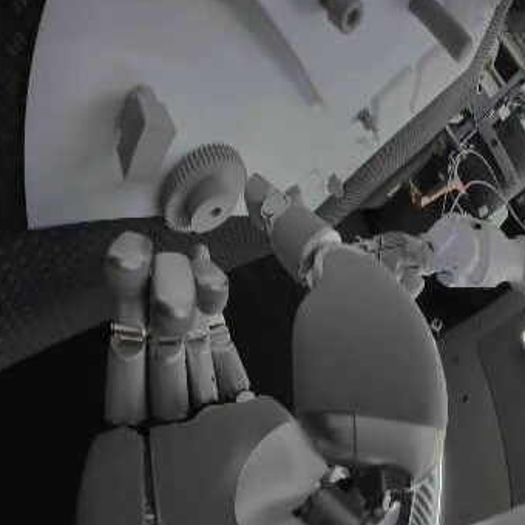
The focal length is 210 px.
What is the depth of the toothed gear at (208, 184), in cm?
12.0
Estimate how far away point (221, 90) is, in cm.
8.4
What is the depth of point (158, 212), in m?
0.13
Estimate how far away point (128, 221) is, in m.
0.12
